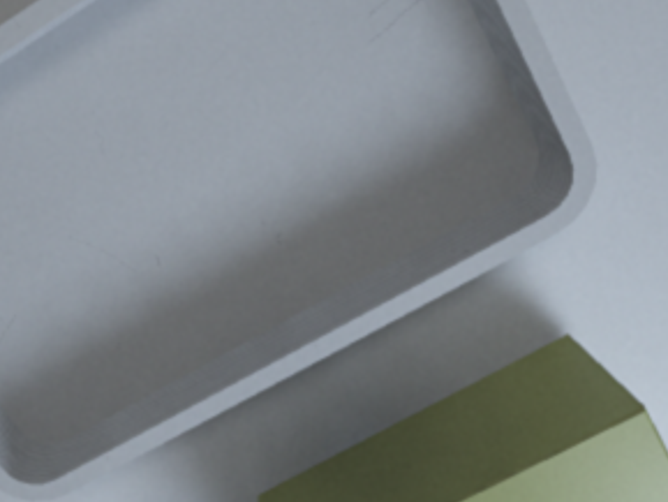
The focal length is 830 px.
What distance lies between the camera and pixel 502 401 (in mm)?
230

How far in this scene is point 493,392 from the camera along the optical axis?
236 millimetres

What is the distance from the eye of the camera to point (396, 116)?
0.710ft

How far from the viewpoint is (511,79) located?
0.21 meters

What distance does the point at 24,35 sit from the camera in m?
0.18
